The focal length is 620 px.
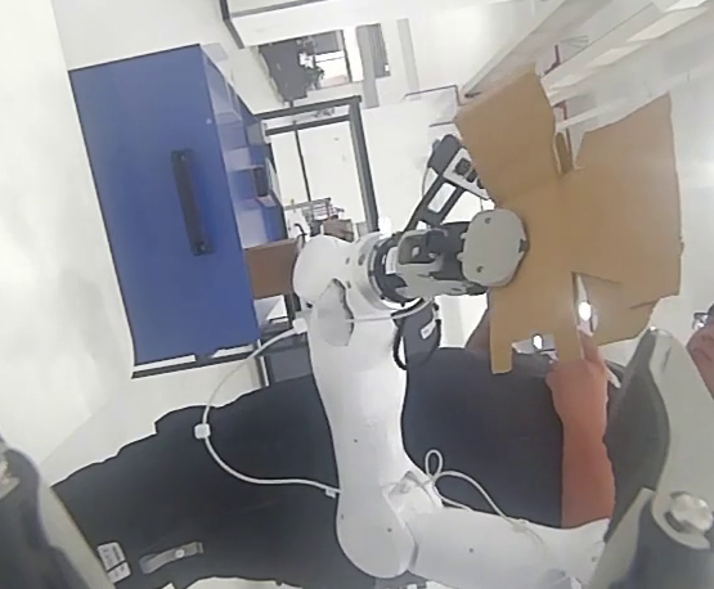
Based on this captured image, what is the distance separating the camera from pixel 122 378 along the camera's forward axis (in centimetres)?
71.4

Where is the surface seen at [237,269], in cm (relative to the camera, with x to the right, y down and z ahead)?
(-16.1, -3.4, 83.0)

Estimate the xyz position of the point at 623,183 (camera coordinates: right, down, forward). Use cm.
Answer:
(16.8, -7.0, 39.2)

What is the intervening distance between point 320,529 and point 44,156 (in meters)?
0.59

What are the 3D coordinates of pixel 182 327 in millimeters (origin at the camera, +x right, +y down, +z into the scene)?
(-234, 44, 816)

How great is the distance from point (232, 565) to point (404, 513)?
14.15 inches

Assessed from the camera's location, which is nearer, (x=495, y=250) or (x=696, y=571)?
(x=696, y=571)

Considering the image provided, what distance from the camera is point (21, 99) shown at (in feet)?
1.94

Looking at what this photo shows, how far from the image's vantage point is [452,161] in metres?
0.54

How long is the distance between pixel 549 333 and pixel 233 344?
518mm

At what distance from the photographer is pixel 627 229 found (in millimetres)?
378

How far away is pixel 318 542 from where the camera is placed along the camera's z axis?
2.805ft

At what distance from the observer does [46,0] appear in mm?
689

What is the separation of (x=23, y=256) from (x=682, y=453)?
1.876ft

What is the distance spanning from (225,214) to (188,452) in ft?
1.24

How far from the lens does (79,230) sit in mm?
669

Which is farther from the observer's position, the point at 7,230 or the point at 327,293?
the point at 327,293

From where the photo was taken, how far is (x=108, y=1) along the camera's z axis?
3128 millimetres

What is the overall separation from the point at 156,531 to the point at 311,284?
1.708 ft

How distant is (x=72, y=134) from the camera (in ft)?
2.32

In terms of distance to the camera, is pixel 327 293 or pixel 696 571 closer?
pixel 696 571

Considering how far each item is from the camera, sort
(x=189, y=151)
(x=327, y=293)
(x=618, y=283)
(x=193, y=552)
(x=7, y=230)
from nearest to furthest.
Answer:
(x=618, y=283) < (x=7, y=230) < (x=327, y=293) < (x=189, y=151) < (x=193, y=552)

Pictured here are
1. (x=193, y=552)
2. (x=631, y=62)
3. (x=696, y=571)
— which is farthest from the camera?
(x=631, y=62)
